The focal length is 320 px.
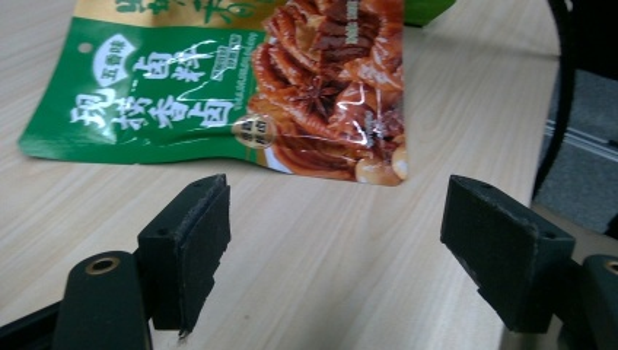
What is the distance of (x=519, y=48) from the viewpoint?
11.05 inches

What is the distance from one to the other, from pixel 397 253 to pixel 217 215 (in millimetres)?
105

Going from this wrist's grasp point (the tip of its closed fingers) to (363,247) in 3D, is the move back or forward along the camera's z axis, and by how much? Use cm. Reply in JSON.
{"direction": "forward", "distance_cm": 4.9}

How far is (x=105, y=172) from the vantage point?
18.3 centimetres

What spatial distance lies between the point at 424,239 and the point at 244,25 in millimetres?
181

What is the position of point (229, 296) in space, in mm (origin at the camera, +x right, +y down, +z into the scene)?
(-37, 56, 145)

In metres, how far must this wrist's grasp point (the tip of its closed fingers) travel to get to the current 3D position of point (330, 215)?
0.061

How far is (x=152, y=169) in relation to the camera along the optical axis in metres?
0.186

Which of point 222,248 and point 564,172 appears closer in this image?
point 222,248

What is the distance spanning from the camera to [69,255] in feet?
0.501

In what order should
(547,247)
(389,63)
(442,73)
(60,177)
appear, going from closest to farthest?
(547,247) → (60,177) → (389,63) → (442,73)

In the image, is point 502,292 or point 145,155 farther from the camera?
point 145,155

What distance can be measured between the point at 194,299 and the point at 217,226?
0.021 metres

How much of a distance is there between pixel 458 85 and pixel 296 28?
0.432ft

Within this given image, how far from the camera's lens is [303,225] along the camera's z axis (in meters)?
0.168

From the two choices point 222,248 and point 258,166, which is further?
point 258,166

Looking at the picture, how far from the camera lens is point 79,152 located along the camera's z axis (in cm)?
18.8

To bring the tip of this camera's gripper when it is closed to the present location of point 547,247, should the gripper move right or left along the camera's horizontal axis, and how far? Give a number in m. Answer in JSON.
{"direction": "right", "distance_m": 0.041}

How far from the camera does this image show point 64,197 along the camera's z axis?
172 millimetres

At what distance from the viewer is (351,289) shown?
0.149 meters

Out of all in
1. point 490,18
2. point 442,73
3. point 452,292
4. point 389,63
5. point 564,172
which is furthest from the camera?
point 564,172

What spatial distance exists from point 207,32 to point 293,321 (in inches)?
7.48

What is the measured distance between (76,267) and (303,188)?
0.127 meters

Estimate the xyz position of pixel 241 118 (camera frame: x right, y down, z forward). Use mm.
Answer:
(-41, -34, 190)

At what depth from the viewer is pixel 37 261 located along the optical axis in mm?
150

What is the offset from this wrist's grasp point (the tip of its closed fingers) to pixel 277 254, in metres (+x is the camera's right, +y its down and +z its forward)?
(-0.025, 0.032, 0.044)

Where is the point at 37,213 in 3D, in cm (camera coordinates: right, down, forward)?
(-14.4, 2.0, 16.6)
